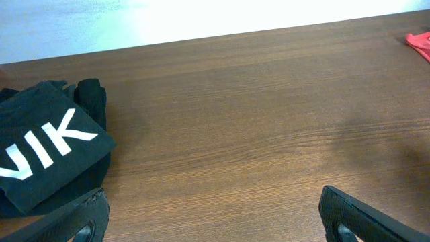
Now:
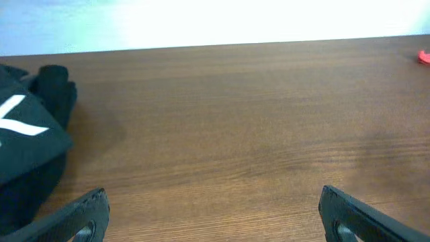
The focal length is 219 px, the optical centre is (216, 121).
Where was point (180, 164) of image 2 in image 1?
[194, 152]
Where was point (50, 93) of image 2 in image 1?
[90, 102]
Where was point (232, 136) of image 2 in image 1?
[234, 127]
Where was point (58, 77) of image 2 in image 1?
[94, 88]
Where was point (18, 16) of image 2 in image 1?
[44, 26]
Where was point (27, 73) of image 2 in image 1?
[66, 83]
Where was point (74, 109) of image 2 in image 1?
[105, 108]
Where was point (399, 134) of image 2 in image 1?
[371, 119]
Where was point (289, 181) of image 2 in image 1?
[277, 162]
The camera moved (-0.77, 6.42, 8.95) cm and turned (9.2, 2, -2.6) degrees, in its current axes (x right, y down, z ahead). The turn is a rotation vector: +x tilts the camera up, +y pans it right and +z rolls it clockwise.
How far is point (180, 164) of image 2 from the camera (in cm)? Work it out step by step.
Same point in image 1: (194, 152)
Lens distortion: small
Without the rotation = (194, 152) rotated by (-9.2, -2, 2.6) degrees = (183, 188)
Disparity in y = 188 − 164 = 24 px
Pixels from centre = 188 − 121 = 67 px
Depth = (focal length × move down − pixels from centre × move ahead) ÷ disparity = (219 × 6.42 − 67 × 8.95) ÷ 24 = (1405.98 − 599.65) ÷ 24 = 806.33 ÷ 24 = 33.6 cm
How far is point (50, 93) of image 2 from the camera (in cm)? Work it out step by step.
Same point in image 1: (90, 102)
Lens distortion: small
Without the rotation = (90, 102) rotated by (-9.2, -2, 2.6) degrees = (80, 131)
Disparity in y = 131 − 93 = 38 px
Pixels from centre = 131 − 121 = 10 px
Depth = (focal length × move down − pixels from centre × move ahead) ÷ disparity = (219 × 6.42 − 10 × 8.95) ÷ 38 = (1405.98 − 89.5) ÷ 38 = 1316.48 ÷ 38 = 34.6 cm
